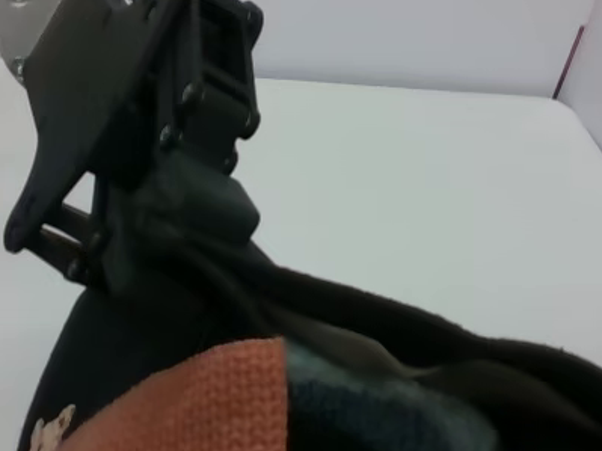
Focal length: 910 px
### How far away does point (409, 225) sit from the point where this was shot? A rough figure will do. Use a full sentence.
The camera is separated from point (409, 225) by 0.68m.

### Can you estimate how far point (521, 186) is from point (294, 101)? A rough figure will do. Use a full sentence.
The distance separating point (294, 101) and point (521, 186) is roughly 0.20m.

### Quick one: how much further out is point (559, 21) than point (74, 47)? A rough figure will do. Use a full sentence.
Behind point (74, 47), at a greater camera distance, sits point (559, 21), by 0.57m.

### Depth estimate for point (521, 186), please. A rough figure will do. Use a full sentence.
Relative to the camera, point (521, 186) sits at a depth of 0.74m.

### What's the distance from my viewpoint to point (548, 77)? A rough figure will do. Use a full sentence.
The estimated depth of point (548, 77) from the camera is 0.87m.

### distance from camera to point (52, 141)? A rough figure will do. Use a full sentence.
Looking through the camera, point (52, 141) is about 0.24m away.

